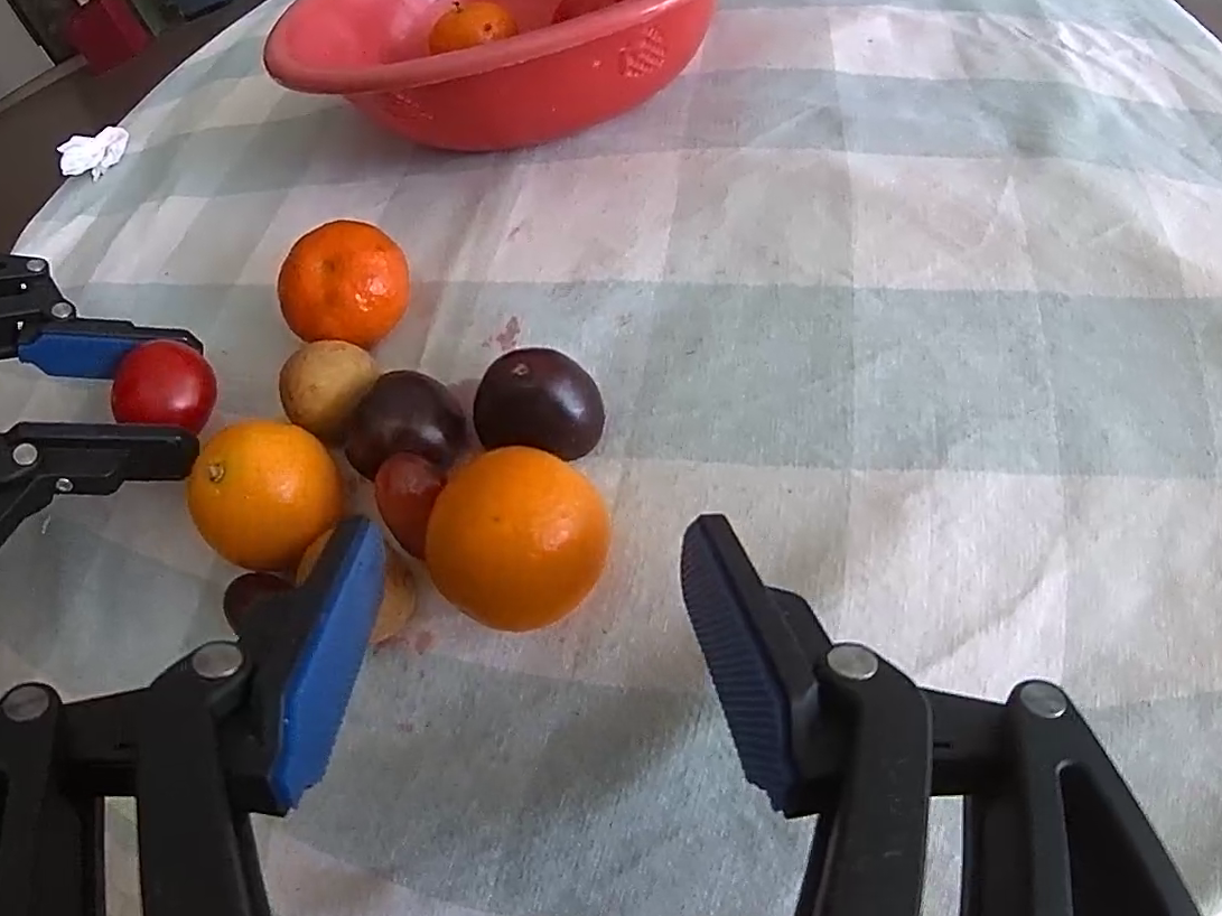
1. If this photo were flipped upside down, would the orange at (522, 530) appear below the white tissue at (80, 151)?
no
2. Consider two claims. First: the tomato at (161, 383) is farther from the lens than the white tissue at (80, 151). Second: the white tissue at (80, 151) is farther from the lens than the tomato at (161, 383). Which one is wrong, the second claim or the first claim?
the first claim
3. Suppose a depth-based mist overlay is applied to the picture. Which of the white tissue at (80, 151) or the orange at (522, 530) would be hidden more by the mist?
the white tissue
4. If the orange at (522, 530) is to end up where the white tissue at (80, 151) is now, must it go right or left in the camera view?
left
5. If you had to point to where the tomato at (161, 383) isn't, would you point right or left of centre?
right
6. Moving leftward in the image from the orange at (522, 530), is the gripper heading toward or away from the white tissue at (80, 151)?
toward
